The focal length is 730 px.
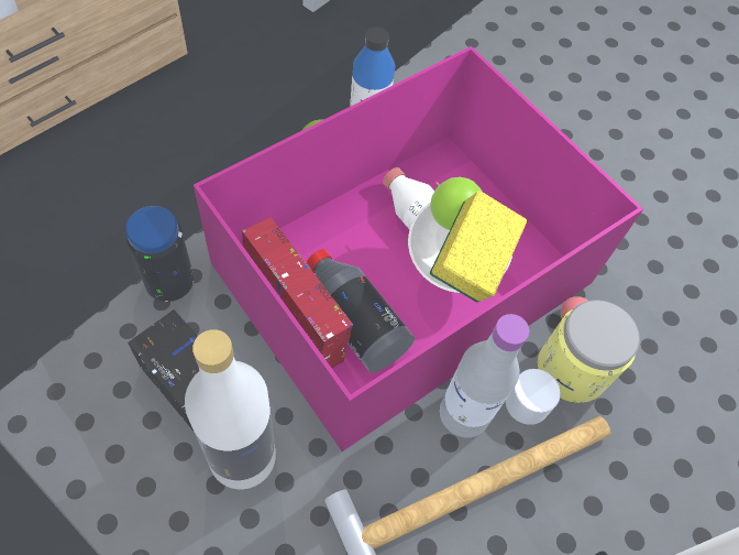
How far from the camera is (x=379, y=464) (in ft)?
2.716

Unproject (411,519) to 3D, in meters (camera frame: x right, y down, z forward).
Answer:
(0.045, 0.257, 0.776)

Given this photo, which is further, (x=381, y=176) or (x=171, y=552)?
(x=381, y=176)

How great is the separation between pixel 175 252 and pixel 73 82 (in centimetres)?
133.4

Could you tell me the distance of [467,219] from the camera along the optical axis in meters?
0.784

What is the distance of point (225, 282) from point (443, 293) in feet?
0.917

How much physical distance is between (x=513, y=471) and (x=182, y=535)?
1.205 feet

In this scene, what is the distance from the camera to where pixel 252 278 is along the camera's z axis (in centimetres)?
77.4

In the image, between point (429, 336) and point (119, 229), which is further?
point (119, 229)

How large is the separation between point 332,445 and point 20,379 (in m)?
0.378

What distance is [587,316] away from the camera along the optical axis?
815 mm

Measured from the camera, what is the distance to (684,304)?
3.159 ft

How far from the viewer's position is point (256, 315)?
2.806 feet

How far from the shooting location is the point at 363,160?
0.971 metres

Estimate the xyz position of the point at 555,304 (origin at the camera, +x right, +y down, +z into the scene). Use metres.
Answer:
(0.236, 0.034, 0.931)

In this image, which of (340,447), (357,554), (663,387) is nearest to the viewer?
(357,554)

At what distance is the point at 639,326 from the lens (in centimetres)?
94.2
